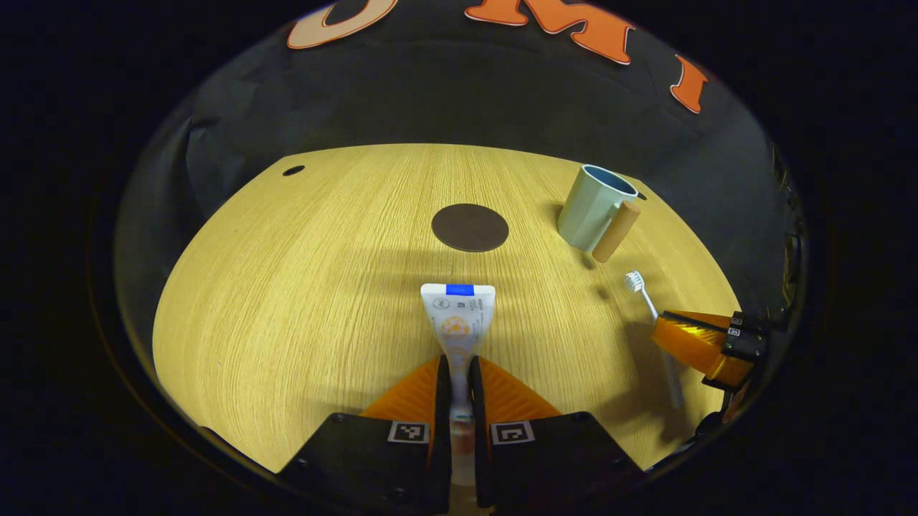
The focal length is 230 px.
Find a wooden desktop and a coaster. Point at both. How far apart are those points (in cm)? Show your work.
Wooden desktop: pixel (301, 287), depth: about 18.9 cm
Coaster: pixel (470, 227), depth: about 26.4 cm
Difference across the image: about 18.5 cm
Depth difference = 26.4 - 18.9 = 7.5 cm
Total distance = sqrt(difference across the image^2 + depth difference^2) = sqrt(18.5^2 + 7.5^2) = 20.0 cm
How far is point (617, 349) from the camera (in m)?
0.168
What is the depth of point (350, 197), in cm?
29.8
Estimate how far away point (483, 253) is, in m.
0.238
